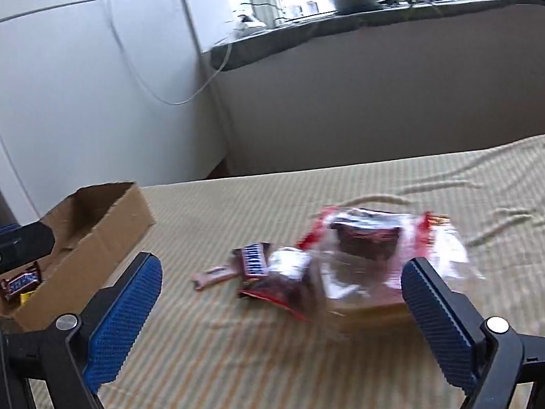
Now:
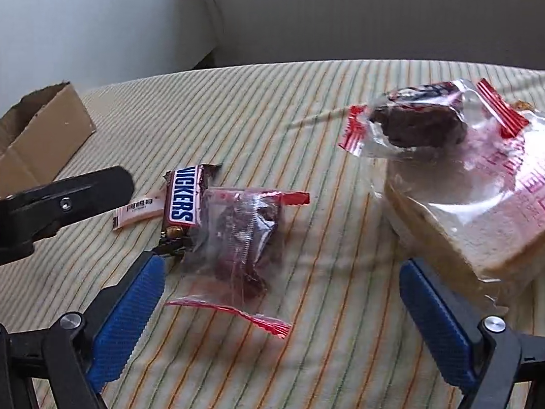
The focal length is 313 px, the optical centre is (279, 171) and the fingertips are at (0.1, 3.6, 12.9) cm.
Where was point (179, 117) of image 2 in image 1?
[227, 212]
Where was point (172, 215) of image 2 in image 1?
[249, 272]
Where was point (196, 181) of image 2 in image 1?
[260, 252]
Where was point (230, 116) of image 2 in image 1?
[269, 211]
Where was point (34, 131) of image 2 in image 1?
[112, 219]
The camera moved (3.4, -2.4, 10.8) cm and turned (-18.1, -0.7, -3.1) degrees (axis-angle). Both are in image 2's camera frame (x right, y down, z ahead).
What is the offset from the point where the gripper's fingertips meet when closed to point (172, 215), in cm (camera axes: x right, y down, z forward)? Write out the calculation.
In image 1: (249, 272)
Lens distortion: small
Without the rotation = (249, 272) rotated by (18.1, 0.7, 3.1) degrees = (252, 168)
Parallax in x = 252 − 172 = 80 px
Pixels from centre = 252 − 279 = -27 px
Depth = (focal length × move right − pixels from centre × move ahead) ÷ parallax = (313 × 3.4 − (-27) × 10.8) ÷ 80 = (1064.2 − (-291.6)) ÷ 80 = 1355.8 ÷ 80 = 16.9 cm
Right of the camera ≈ -6.0 cm
Down from the camera ≈ 2.5 cm
Offset = (right, down, depth) − fingertips = (-6.0, 2.5, 16.9) − (0.1, 3.6, 12.9) = (-6.1, -1.1, 4.0) cm
Would the fingertips close on that exact spot? no
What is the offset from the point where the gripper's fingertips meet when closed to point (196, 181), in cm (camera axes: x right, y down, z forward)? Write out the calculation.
In image 1: (260, 252)
Lens distortion: small
Without the rotation = (260, 252) rotated by (18.1, 0.7, 3.1) degrees = (263, 150)
Parallax in x = 263 − 196 = 67 px
Pixels from centre = 263 − 279 = -16 px
Depth = (focal length × move right − pixels from centre × move ahead) ÷ parallax = (313 × 3.4 − (-16) × 10.8) ÷ 67 = (1064.2 − (-172.8)) ÷ 67 = 1237 ÷ 67 = 18.5 cm
Right of the camera = (x − centre x) × depth ÷ focal length = (196 − 279) × 18.5 ÷ 313 = -4.9 cm
Down from the camera = (y − centre y) × depth ÷ focal length = (181 − 171) × 18.5 ÷ 313 = 0.6 cm
Offset = (right, down, depth) − fingertips = (-4.9, 0.6, 18.5) − (0.1, 3.6, 12.9) = (-5.0, -3.0, 5.6) cm
Would the fingertips close on that exact spot? no
